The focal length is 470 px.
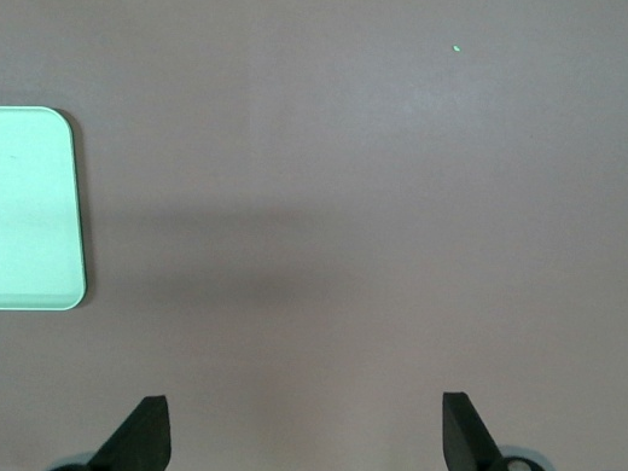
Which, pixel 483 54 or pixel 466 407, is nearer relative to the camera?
pixel 466 407

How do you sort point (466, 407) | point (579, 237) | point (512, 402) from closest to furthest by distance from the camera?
1. point (466, 407)
2. point (579, 237)
3. point (512, 402)

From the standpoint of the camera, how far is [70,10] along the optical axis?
577mm

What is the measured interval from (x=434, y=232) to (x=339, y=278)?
0.138 metres

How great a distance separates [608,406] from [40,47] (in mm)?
890

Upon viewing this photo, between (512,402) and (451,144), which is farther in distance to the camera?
(512,402)

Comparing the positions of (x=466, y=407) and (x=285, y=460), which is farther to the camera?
(x=285, y=460)

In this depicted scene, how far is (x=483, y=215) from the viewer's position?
1.947 ft

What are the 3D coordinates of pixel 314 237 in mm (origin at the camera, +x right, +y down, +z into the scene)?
(1, 2, 614)

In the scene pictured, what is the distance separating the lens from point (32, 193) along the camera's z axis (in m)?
0.623

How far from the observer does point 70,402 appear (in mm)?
686

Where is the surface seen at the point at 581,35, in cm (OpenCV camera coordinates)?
(32.3, -24.2, 54.3)

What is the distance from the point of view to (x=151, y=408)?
0.141m

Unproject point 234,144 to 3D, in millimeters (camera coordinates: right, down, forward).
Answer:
(-100, -116, 597)

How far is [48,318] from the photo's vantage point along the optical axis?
2.169 feet

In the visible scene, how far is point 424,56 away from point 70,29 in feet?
1.425

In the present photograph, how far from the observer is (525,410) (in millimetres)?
644

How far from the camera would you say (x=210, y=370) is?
662mm

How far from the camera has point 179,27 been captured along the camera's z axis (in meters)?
0.573

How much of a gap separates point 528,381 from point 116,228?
59.8cm

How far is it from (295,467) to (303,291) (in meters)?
0.271

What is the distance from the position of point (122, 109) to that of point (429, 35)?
39.1 centimetres

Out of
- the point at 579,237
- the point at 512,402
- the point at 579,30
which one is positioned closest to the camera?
the point at 579,30
